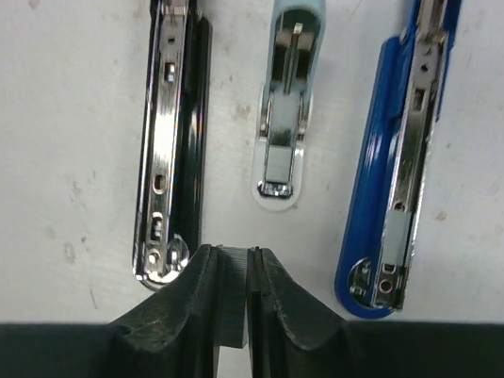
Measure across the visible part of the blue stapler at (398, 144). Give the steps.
Physical span: about 3.3 cm
Edge pixels: (364, 137), (427, 150)
Span in pixels = sqrt((427 - 364)^2 + (150 - 137)^2) = 64 px
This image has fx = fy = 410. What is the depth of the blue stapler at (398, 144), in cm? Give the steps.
Distance = focal length * physical span / span in pixels = 410 * 3.3 / 64 = 21.1 cm
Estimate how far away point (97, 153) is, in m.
0.233
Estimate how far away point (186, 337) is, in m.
0.069
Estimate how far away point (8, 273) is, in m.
0.237
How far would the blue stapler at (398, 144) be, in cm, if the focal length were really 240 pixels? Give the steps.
Distance = focal length * physical span / span in pixels = 240 * 3.3 / 64 = 12.4 cm
